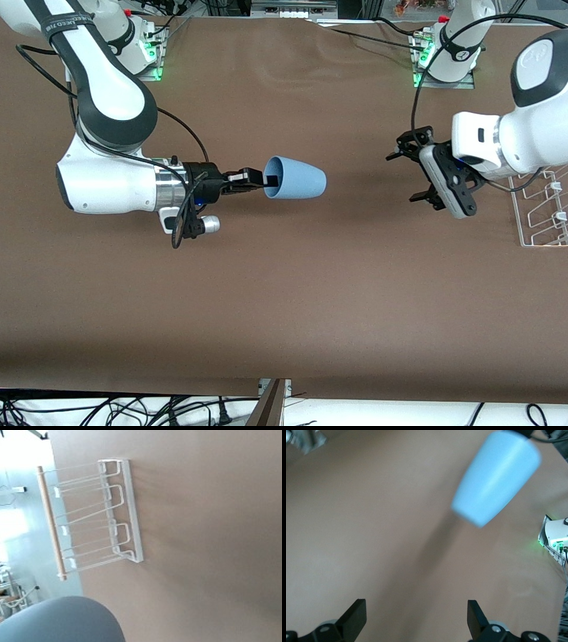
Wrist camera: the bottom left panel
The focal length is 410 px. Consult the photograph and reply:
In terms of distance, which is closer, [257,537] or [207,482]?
[257,537]

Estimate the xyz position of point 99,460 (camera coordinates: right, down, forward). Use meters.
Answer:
(-0.101, -0.183, 1.023)

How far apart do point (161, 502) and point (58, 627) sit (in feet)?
2.200

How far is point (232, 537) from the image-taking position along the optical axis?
639 millimetres

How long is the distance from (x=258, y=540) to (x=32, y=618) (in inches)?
18.80

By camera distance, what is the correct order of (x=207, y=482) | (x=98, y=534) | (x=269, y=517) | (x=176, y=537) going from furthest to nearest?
1. (x=98, y=534)
2. (x=176, y=537)
3. (x=207, y=482)
4. (x=269, y=517)

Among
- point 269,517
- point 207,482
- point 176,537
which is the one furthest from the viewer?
point 176,537

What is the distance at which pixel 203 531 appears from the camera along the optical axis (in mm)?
703

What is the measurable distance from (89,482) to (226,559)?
555mm

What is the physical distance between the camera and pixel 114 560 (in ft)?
3.601

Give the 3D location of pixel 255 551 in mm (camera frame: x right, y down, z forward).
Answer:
(169, 24, 598)

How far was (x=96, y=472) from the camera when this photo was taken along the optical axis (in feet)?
3.480

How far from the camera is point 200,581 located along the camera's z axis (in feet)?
2.472

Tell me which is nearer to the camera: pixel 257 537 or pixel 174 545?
pixel 257 537

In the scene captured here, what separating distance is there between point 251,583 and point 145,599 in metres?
0.419

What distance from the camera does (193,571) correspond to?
2.519 feet

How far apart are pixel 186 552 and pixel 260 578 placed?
196 mm

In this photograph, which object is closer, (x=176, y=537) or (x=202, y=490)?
(x=202, y=490)

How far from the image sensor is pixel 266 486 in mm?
547

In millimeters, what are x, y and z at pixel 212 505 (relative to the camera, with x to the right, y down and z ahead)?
(115, -48, 664)

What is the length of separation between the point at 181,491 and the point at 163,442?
95 millimetres

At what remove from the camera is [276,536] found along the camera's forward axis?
0.553m

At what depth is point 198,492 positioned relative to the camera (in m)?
0.692
